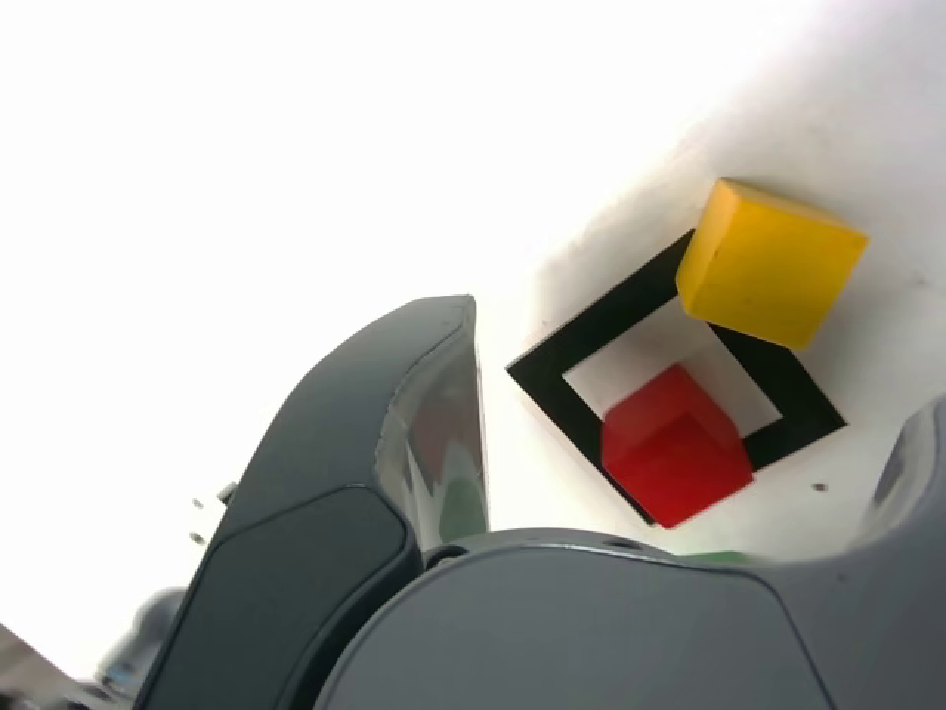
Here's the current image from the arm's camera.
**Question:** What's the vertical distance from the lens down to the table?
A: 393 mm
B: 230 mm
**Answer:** B

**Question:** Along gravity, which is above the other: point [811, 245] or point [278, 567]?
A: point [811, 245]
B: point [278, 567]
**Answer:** B

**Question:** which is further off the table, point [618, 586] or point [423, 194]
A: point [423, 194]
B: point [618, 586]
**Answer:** B

